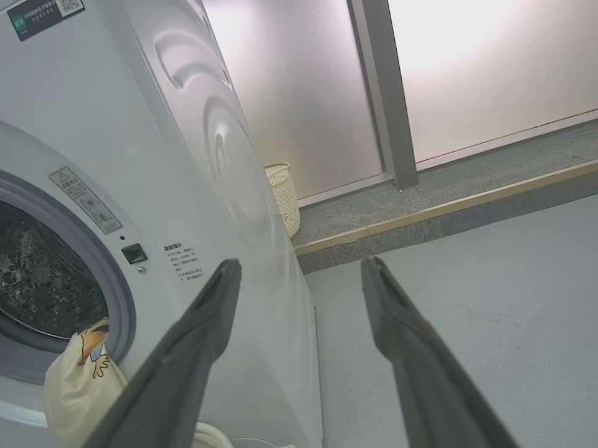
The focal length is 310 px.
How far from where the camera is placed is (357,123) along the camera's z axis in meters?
1.29

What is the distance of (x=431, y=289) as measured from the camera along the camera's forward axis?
0.85 meters

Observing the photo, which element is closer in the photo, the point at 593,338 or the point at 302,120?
the point at 593,338

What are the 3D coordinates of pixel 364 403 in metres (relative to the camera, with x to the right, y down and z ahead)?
(0.132, 0.367, 0.623)

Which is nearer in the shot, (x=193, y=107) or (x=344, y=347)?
(x=193, y=107)

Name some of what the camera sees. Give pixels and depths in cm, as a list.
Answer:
- small wicker bin (284, 193): 106.2 cm
- raised floor ledge (465, 205): 100.7 cm

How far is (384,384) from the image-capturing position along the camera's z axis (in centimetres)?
64.7

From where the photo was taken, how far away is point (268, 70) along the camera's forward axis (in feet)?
3.98

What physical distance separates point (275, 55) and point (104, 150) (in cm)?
107.2

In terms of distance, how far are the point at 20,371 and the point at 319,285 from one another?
30.19 inches

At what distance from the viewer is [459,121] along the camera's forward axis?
1.26 meters

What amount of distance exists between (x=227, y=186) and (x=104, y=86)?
18.9 centimetres

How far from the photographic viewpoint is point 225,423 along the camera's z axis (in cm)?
46.4

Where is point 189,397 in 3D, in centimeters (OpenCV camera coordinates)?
(-2.5, 4.0, 7.1)

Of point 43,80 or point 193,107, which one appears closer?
point 43,80

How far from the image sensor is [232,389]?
0.43m

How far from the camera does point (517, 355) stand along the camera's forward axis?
60.5cm

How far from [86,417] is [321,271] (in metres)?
0.81
